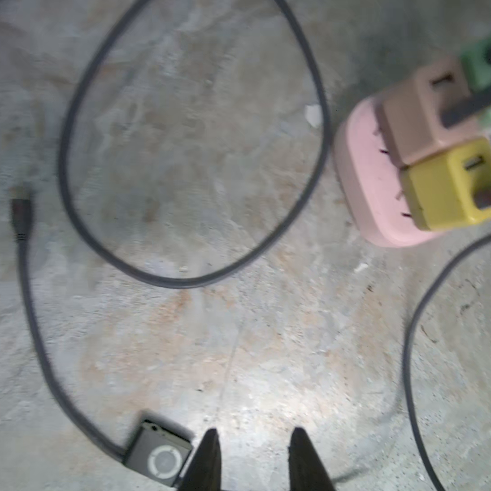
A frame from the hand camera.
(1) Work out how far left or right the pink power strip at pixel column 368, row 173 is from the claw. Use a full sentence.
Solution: Laterally, the pink power strip at pixel column 368, row 173 lies away from the gripper tips by 0.076 m to the right.
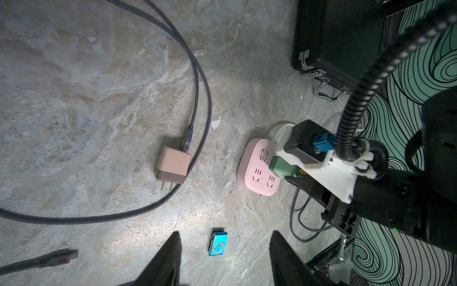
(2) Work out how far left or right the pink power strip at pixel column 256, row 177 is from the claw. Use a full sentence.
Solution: Laterally, the pink power strip at pixel column 256, row 177 lies away from the gripper tips by 0.059 m to the right.
